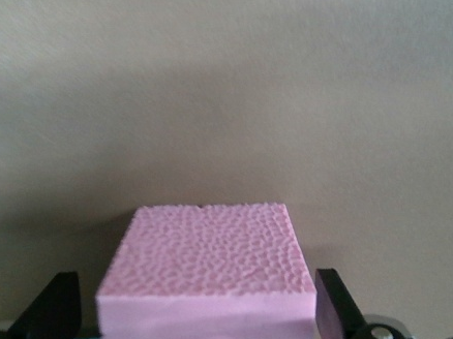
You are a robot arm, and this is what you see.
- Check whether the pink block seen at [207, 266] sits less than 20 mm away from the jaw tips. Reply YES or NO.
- NO
